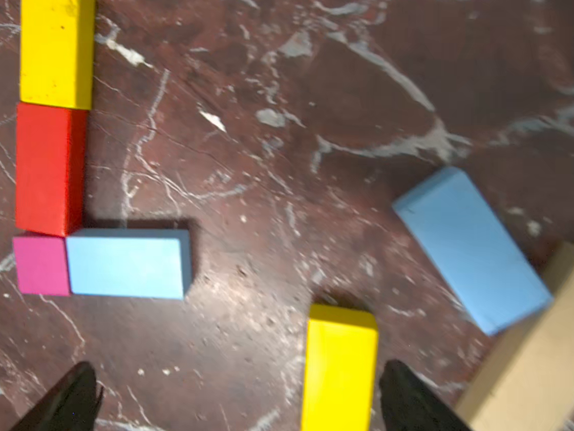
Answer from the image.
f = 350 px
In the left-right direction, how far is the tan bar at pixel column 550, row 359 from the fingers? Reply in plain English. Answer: For the tan bar at pixel column 550, row 359: 13 cm to the right.
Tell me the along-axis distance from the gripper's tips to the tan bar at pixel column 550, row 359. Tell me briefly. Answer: Roughly 3 cm.
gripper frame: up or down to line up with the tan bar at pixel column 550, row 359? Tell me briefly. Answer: The gripper should go down.
